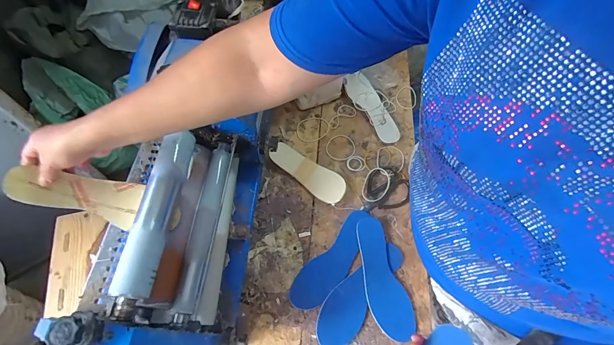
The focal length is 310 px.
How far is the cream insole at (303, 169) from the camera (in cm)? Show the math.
Edges: (268, 152), (344, 195)
Real span ≈ 19.2 cm
Apparent span = √((344 − 268)² + (195 − 152)²) = 87 px
Depth = focal length × real span ÷ apparent span = 310 × 19.2 ÷ 87 = 68.4 cm
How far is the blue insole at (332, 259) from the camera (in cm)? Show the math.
Edges: (369, 214), (291, 303)
Real span ≈ 23.1 cm
Apparent span = √((369 − 291)² + (303 − 214)²) = 118 px
Depth = focal length × real span ÷ apparent span = 310 × 23.1 ÷ 118 = 60.7 cm
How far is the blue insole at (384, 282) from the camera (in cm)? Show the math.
Edges: (360, 219), (407, 342)
Real span ≈ 24.9 cm
Apparent span = √((407 − 360)² + (342 − 219)²) = 132 px
Depth = focal length × real span ÷ apparent span = 310 × 24.9 ÷ 132 = 58.5 cm
